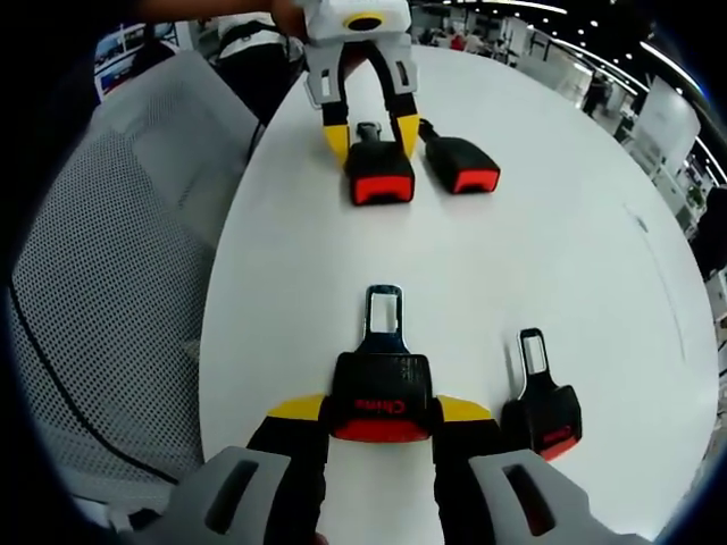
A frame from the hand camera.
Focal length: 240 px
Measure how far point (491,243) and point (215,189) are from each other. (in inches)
11.8

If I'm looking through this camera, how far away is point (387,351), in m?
0.136

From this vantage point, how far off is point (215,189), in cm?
22.9

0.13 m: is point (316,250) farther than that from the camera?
yes

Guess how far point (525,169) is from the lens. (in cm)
23.6

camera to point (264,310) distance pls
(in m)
0.156

